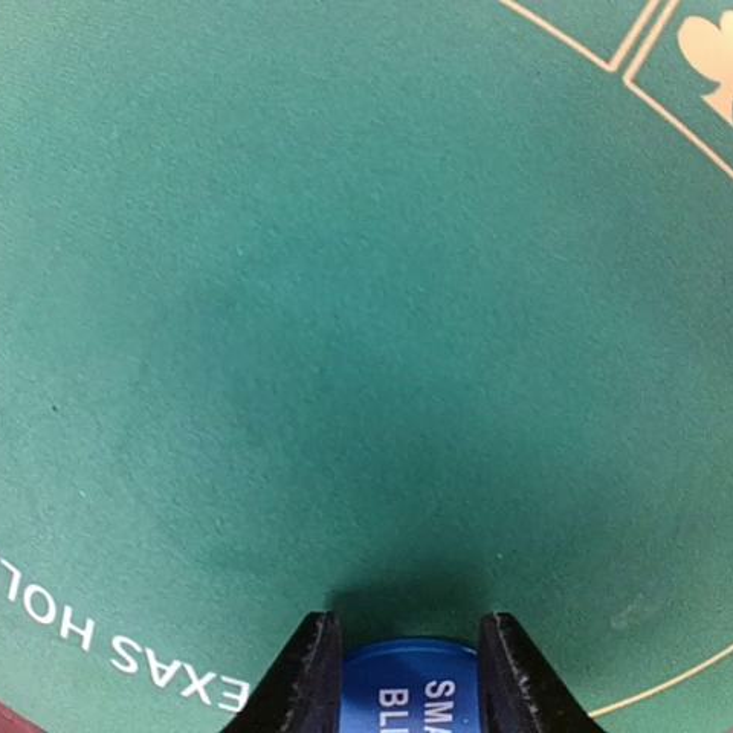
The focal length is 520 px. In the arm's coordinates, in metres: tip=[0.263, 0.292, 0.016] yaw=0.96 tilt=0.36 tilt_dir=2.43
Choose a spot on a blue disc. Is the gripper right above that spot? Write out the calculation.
Blue disc: pixel (406, 686)
Where the gripper would land: (411, 637)
Gap right in the picture ~ -0.001 m
Gap up in the picture ~ -0.011 m
Picture right, in the arm's axes = (cos(yaw), sin(yaw)) = (cos(0.96), sin(0.96)) = (0.574, 0.819)
Picture up, in the arm's axes = (-sin(yaw), cos(yaw)) = (-0.819, 0.574)
Move = gap right * picture right + gap up * picture up = -0.001 * (0.574, 0.819) + (-0.011) * (-0.819, 0.574) = (0.008, -0.007) m
New position = tip + move = (0.263, 0.292) + (0.008, -0.007) = (0.271, 0.285) m
Distance to move = sqrt(0.008**2 + (-0.007)**2) = 0.011 m
Lined up (within 0.02 m)? 0.011 < 0.02, so yes
